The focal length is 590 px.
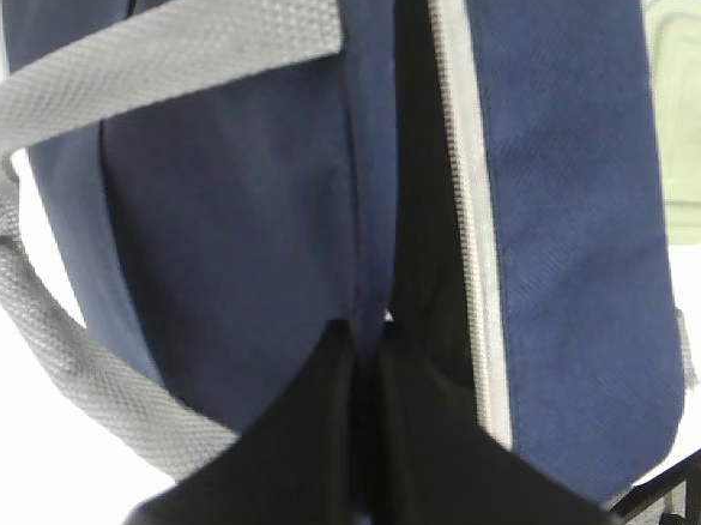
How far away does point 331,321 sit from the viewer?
0.396 ft

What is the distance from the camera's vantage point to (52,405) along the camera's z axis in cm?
29.7

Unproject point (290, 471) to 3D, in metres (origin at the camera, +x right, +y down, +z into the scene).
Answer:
(-0.007, 0.024, 0.068)

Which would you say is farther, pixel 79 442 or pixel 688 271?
pixel 688 271

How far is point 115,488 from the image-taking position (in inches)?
12.45

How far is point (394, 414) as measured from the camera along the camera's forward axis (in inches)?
3.31

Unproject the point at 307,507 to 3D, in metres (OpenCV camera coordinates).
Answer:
(-0.004, 0.024, 0.060)

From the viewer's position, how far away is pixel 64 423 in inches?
11.81

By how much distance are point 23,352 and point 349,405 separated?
0.827ft

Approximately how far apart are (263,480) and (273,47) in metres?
0.066

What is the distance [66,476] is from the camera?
305mm

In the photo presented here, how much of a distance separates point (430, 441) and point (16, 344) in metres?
0.268

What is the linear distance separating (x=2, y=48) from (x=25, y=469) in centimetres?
19.8

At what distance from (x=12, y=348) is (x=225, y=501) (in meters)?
0.268

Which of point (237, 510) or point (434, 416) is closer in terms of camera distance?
point (237, 510)

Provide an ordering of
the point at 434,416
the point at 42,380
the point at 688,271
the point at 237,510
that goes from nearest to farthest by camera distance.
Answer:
the point at 237,510 → the point at 434,416 → the point at 42,380 → the point at 688,271

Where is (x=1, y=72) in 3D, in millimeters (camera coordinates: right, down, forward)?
(-154, -84, 262)

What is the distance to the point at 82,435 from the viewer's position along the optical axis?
30.5cm

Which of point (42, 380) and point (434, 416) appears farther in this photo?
point (42, 380)

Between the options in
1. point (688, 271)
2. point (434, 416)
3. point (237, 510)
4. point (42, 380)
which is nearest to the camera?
point (237, 510)

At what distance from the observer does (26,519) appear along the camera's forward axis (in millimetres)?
301

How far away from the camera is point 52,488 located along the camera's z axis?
30.4 centimetres
